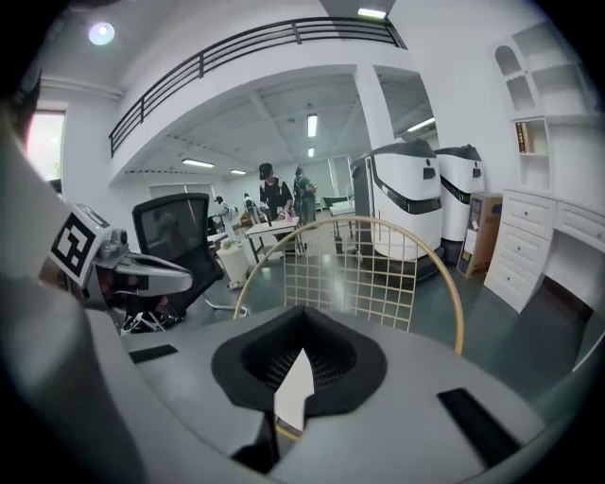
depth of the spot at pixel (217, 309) 1.15 metres
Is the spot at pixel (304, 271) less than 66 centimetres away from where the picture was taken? no
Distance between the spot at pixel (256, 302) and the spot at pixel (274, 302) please 0.19 metres
